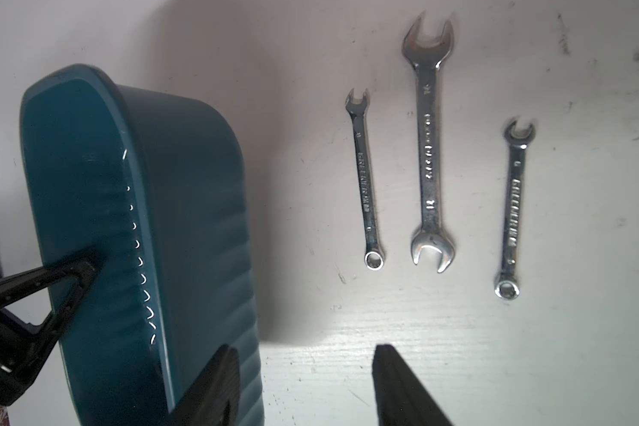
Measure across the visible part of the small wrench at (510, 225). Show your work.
True span ≈ 9.2 cm
Opposite edges: (503, 299), (519, 136)
Span in the image = sqrt((519 - 503)^2 + (299 - 136)^2) = 164 px
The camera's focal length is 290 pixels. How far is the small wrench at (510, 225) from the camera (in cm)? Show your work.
Depth = focal length * true span / span in the image = 290 * 9.2 / 164 = 16.3 cm
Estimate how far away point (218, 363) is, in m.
0.083
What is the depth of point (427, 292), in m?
0.198
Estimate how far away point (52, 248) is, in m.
0.200
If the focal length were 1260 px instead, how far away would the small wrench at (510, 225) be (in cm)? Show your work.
Depth = focal length * true span / span in the image = 1260 * 9.2 / 164 = 70.7 cm
